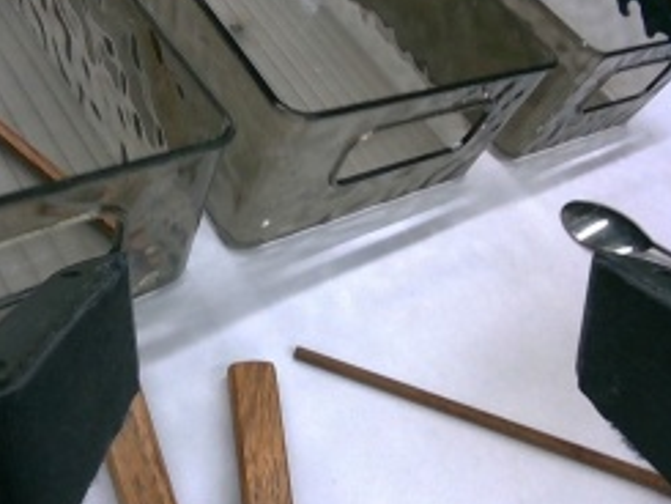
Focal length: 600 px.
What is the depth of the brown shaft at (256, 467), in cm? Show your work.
True size ≈ 1.4 cm
Edge pixels: (240, 469), (286, 464)
Apparent size = sqrt((286 - 240)^2 + (469 - 464)^2) = 46 px
Distance from the camera = focal length * true size / apparent size = 600 * 1.4 / 46 = 18.3 cm
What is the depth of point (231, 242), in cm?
24.0
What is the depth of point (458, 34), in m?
0.30
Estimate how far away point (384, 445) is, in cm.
21.3
